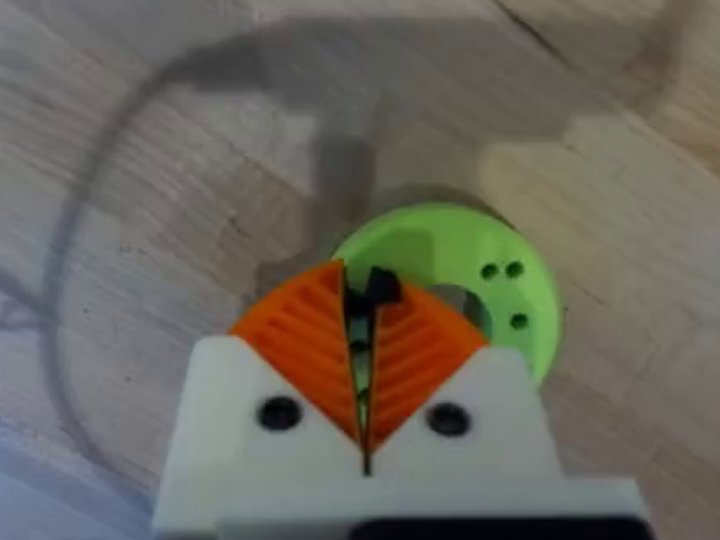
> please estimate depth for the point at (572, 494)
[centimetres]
11.1cm
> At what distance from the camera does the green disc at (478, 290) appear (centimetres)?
20.8cm
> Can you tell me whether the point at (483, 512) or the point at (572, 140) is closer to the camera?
The point at (483, 512)
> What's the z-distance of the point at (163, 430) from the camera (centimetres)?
23.5cm
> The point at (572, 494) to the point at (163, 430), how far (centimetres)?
17.1cm
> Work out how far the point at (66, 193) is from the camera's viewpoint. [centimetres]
20.7cm
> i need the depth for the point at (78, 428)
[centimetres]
23.3cm
